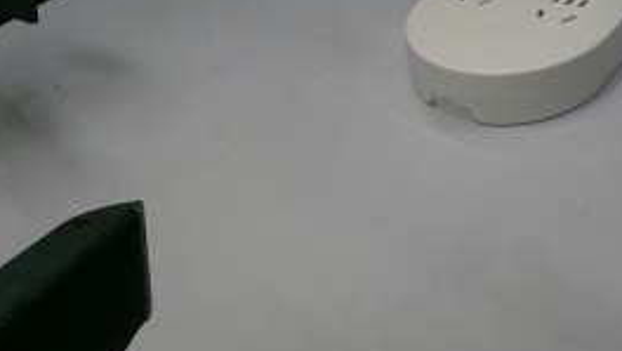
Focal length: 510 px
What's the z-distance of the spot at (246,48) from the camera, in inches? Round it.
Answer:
about 14 inches
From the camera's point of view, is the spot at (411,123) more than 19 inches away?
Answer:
no
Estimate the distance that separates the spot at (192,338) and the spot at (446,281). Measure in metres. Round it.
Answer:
about 0.10 metres
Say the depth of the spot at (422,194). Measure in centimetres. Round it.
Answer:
about 22 centimetres
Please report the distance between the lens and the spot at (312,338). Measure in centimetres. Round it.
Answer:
about 19 centimetres
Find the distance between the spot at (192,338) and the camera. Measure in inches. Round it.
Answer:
about 8 inches
